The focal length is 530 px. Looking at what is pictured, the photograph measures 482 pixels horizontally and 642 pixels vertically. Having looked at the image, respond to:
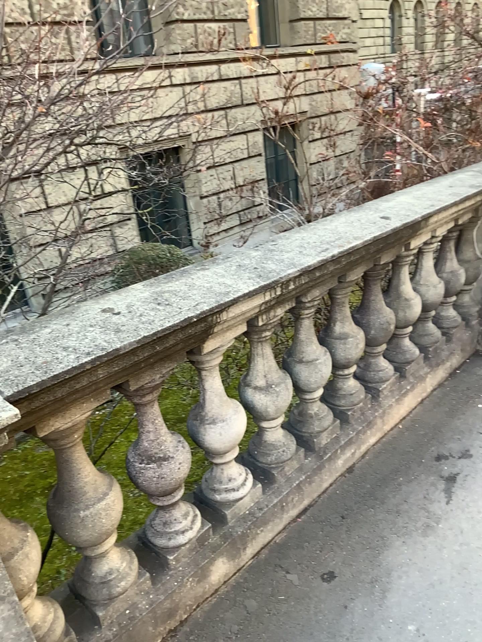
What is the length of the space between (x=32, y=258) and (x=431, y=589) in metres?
1.76

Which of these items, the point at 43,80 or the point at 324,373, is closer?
the point at 43,80

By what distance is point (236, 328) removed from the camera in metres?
1.67

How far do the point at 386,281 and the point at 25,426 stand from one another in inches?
70.9

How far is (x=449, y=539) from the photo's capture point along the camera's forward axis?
1937 millimetres

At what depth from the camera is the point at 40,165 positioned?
1.63 metres

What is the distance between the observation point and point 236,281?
5.10 feet

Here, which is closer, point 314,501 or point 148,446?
point 148,446

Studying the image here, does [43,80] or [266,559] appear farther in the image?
[266,559]

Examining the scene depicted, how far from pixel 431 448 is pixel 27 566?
69.7 inches

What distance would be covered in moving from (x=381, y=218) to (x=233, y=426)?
1.02 meters

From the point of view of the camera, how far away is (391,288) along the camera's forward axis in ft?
8.34

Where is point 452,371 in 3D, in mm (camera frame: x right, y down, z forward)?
(1193, 322, 2988)

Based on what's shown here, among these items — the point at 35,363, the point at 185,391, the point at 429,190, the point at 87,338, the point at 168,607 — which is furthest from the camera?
the point at 185,391

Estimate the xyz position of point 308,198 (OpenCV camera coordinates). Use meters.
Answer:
(0.40, -0.67, 3.08)

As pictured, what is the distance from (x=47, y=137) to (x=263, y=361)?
3.39ft

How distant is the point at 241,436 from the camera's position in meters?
2.03

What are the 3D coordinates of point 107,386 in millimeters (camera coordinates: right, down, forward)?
(-334, 183, 1343)

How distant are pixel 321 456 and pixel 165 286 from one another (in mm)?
1078

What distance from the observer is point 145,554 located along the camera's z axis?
5.35ft

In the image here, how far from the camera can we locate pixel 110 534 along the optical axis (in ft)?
4.91

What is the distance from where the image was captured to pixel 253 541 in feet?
6.30

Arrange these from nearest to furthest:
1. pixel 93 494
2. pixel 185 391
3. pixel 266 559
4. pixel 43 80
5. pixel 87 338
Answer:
pixel 87 338
pixel 93 494
pixel 43 80
pixel 266 559
pixel 185 391
